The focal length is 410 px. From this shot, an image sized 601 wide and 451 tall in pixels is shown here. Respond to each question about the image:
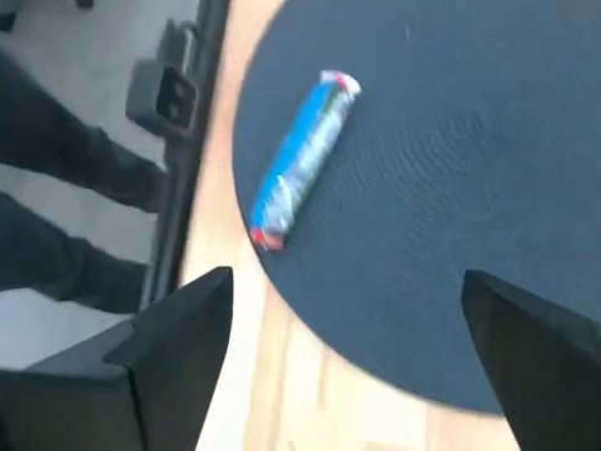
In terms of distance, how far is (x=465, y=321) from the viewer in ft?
0.806

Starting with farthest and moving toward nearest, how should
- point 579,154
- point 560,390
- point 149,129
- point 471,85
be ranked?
point 149,129 > point 471,85 > point 579,154 > point 560,390

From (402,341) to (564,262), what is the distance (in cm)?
10.9

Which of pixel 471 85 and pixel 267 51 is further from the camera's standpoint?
pixel 267 51

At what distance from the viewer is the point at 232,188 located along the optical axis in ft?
1.049

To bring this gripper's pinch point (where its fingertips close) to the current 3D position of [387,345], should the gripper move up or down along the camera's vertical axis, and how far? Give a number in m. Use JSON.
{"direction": "down", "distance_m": 0.059}

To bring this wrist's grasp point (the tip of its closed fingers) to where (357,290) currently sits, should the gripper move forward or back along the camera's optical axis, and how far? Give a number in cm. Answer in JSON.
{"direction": "forward", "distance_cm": 16.2}

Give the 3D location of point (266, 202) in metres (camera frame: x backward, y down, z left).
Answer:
(-0.278, -0.016, 0.023)

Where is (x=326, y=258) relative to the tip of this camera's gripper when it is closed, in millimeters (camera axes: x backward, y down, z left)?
(-173, 5, -3)

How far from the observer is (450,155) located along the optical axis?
0.879 ft

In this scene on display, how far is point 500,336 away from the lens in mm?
90

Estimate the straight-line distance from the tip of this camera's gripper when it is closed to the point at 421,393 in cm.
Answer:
17.2

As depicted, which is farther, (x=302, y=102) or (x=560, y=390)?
(x=302, y=102)

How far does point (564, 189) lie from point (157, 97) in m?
0.280

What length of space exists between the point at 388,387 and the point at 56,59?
1.686 meters

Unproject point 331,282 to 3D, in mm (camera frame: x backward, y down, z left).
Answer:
(-277, 39, -22)

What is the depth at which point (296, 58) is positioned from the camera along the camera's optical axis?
320mm

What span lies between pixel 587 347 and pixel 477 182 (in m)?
0.212

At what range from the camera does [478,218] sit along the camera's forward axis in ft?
0.836

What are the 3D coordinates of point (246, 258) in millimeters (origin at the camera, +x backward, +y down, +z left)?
(-304, 25, 40)

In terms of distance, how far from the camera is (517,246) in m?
0.245

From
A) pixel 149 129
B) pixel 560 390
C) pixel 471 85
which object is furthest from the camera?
pixel 149 129

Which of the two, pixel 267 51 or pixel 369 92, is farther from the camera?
pixel 267 51

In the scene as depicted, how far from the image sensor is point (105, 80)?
54.11 inches

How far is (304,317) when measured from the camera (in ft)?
0.913

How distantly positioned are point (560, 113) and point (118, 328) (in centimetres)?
28.4

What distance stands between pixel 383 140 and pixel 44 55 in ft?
5.471
